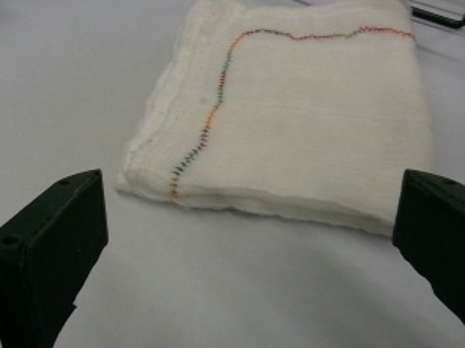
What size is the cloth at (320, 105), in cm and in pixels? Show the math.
Real size ≈ 14.1 cm
Endpoints: (158, 83), (429, 121)
Size in pixels = √((429 − 158)² + (121 − 83)²) = 274 px
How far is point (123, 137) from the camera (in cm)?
19.5
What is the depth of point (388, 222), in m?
0.13
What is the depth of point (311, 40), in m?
0.19
